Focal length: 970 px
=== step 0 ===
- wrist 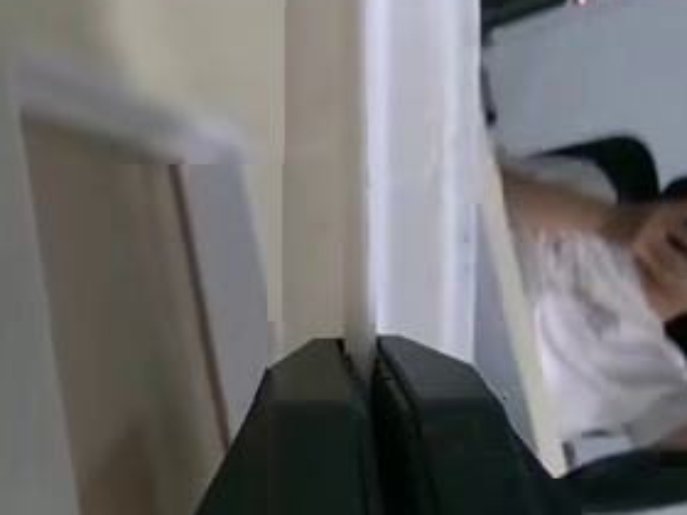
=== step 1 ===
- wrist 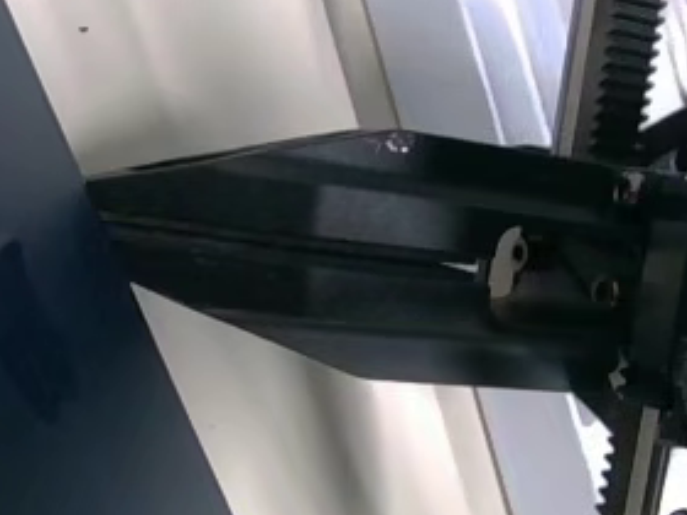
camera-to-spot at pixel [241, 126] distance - 6.5 inches
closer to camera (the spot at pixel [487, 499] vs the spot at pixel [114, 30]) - the spot at pixel [114, 30]
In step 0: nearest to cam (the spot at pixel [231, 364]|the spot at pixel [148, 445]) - the spot at pixel [148, 445]
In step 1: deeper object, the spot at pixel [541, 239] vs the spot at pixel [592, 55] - the spot at pixel [592, 55]
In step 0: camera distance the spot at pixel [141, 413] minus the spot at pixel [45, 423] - 1.4 inches
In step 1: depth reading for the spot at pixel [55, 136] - 4.2 inches
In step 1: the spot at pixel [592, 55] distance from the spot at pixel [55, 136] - 3.3 inches
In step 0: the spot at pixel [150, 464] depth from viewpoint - 8.2 inches
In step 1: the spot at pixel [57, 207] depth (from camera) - 3.9 inches
